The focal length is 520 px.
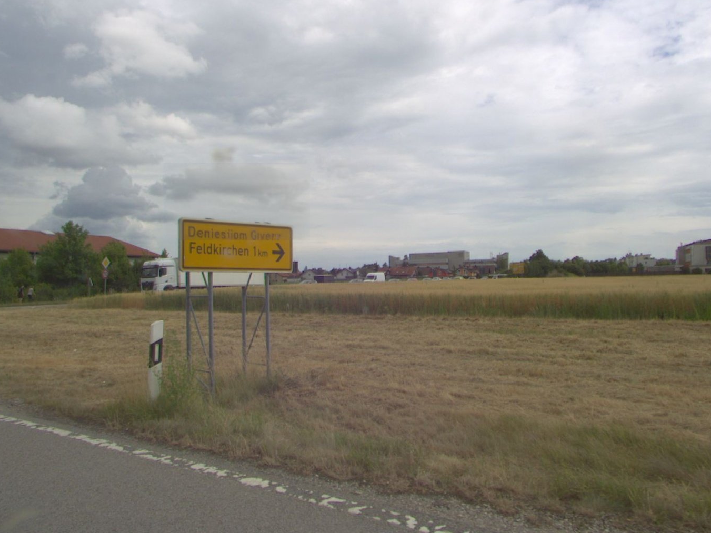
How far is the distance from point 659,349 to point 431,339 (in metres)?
4.85

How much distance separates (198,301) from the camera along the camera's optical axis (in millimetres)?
26562

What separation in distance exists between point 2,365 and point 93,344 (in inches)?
141

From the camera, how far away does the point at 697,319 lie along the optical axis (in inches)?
667

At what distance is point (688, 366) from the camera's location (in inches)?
361

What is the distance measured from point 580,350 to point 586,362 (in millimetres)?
1098

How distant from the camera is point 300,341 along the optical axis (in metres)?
13.0

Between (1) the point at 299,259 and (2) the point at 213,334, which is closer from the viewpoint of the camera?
(1) the point at 299,259

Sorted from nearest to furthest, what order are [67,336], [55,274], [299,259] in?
1. [299,259]
2. [67,336]
3. [55,274]

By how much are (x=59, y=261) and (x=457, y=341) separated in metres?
53.6

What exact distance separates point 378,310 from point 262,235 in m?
14.4

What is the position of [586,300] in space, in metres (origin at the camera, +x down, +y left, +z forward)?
(1.18, -8.34, 18.80)

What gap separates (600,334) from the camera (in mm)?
13915

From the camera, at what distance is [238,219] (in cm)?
731

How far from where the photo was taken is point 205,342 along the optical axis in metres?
13.3

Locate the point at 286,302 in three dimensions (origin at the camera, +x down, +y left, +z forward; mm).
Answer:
(1620, 3196, 23905)

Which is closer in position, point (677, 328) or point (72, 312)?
point (677, 328)

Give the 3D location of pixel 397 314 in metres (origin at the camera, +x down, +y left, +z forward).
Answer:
(1.92, -1.75, 21.69)

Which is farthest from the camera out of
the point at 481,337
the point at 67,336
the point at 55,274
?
the point at 55,274

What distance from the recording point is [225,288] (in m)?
28.2

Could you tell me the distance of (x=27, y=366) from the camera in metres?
9.20

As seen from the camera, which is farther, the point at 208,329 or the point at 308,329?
the point at 208,329

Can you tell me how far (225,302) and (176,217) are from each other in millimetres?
19663
